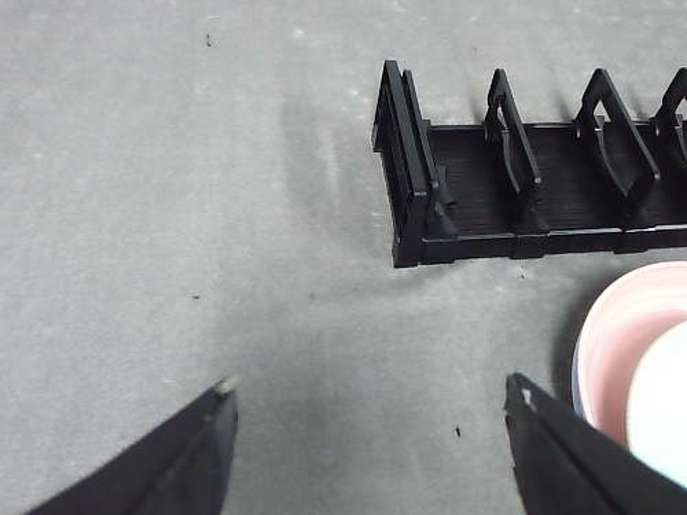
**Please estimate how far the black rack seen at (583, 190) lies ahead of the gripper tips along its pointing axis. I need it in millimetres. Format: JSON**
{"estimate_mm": 345}

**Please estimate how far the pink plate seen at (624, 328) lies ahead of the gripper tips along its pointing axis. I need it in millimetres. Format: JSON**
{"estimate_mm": 262}

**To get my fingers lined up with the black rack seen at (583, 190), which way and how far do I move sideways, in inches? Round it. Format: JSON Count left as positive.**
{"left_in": -6}

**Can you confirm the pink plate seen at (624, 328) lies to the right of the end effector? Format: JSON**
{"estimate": true}

